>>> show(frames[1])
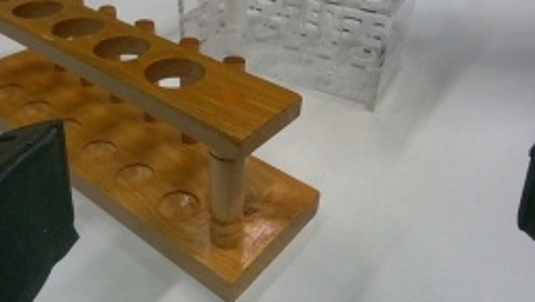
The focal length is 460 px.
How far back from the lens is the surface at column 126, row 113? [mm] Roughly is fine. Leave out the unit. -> 266
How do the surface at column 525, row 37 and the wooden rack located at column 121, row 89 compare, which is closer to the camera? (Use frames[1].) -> wooden rack located at column 121, row 89
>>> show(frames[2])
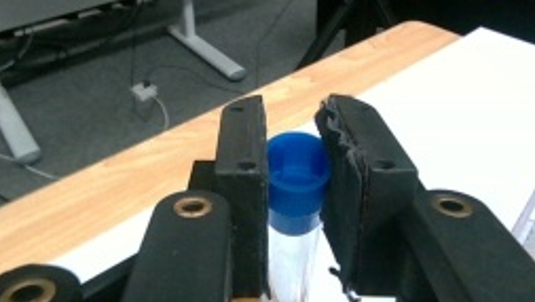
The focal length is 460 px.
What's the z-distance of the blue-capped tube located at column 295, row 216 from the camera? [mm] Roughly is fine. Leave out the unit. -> 91
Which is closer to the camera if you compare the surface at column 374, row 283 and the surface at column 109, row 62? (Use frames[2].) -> surface at column 374, row 283
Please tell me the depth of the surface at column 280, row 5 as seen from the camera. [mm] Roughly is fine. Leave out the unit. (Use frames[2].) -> 2215
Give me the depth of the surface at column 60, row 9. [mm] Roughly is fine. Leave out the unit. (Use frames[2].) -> 1518
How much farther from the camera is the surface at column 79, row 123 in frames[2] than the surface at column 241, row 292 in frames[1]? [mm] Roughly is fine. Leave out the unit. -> 1271
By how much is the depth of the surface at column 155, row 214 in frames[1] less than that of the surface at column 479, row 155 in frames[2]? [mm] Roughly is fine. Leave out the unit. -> 191
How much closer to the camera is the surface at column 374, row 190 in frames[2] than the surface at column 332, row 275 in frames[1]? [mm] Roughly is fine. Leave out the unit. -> 132
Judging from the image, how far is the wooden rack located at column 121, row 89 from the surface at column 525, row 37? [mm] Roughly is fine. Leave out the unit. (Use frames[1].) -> 380
